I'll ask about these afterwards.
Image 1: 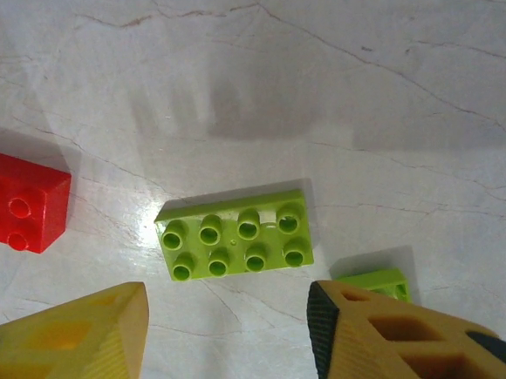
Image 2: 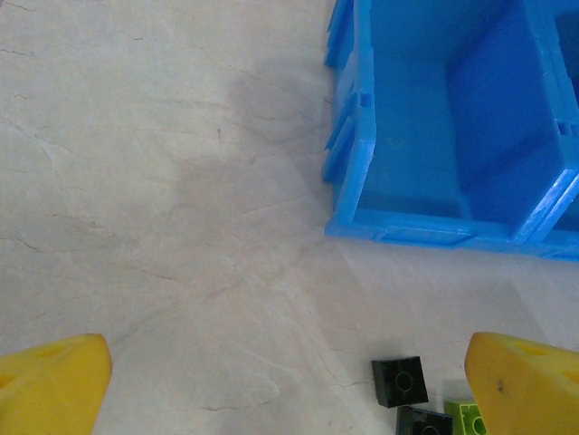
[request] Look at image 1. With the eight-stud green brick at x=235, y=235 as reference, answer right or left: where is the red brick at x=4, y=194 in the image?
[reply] Left.
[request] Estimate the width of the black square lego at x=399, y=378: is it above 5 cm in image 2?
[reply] No.
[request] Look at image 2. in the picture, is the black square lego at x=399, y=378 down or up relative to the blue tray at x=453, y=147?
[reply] Down.
